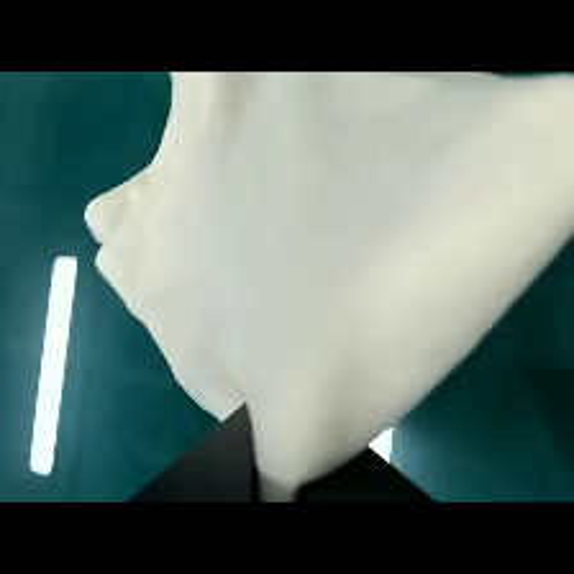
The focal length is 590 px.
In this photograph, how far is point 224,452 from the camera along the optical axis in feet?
0.41

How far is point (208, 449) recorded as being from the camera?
12.6cm

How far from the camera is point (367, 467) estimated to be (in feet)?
0.39

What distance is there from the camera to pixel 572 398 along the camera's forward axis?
247 millimetres
